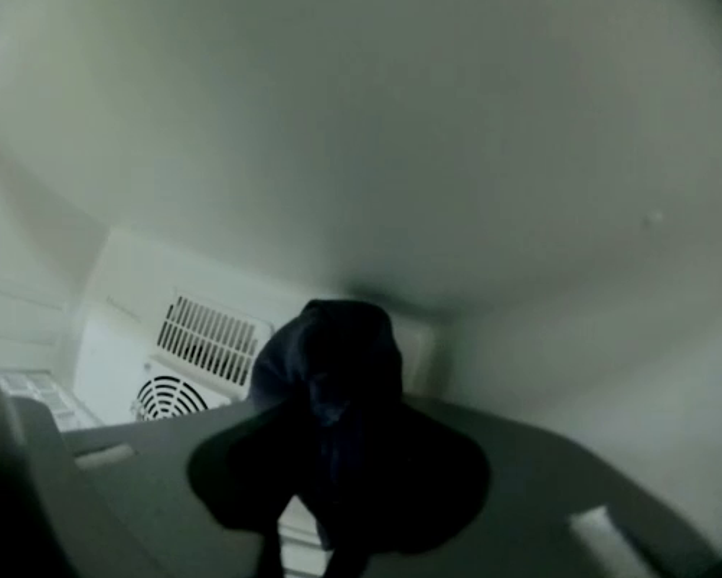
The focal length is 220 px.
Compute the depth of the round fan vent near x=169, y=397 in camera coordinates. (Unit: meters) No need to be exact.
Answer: About 0.12 m from the camera.
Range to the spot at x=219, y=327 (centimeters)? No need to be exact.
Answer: It's about 14 cm away.
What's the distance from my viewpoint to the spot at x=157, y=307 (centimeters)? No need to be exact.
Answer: Maybe 14 cm.
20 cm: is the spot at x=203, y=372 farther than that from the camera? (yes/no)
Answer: no
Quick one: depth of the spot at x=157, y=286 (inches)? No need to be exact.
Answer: Somewhere near 6 in.
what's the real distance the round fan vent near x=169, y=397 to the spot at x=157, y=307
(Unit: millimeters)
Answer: That's roughly 76 mm.
